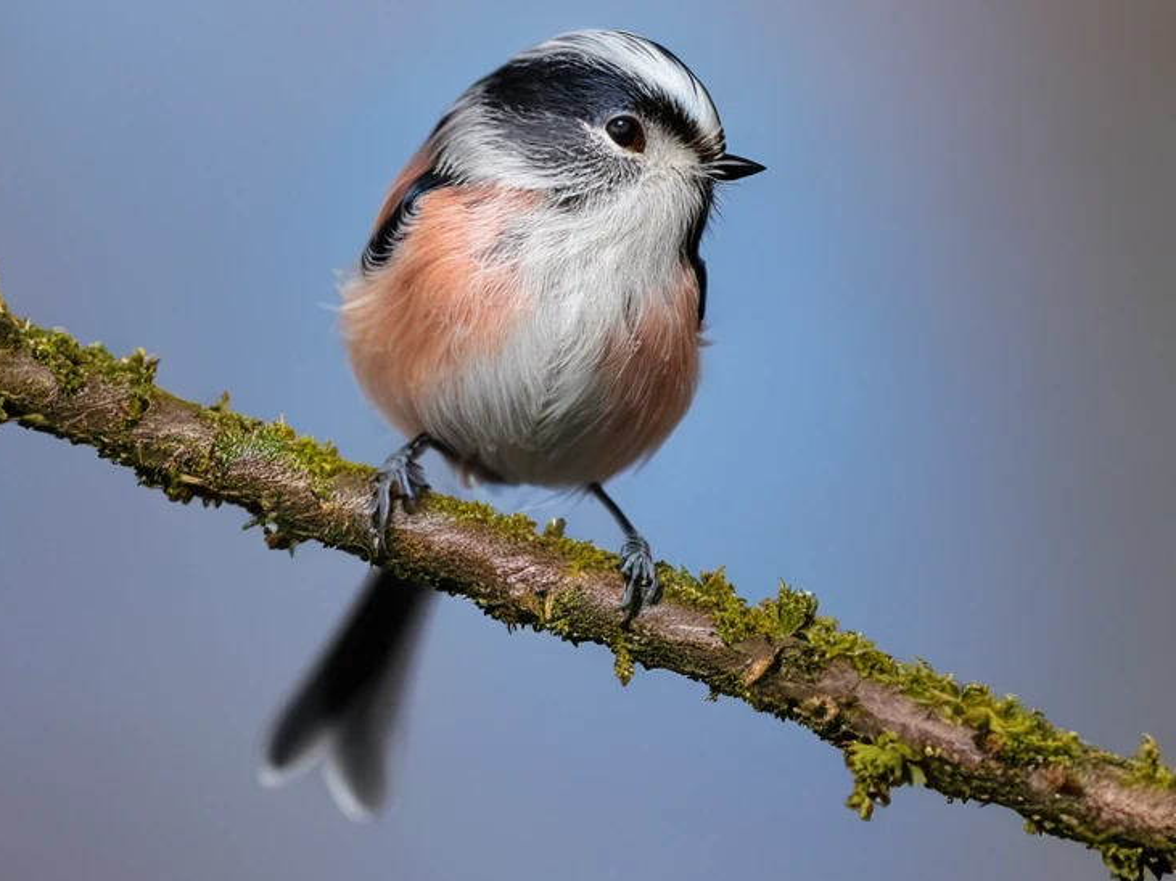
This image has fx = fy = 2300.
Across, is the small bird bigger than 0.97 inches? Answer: Yes.
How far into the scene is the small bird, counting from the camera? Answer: 11.8 inches.
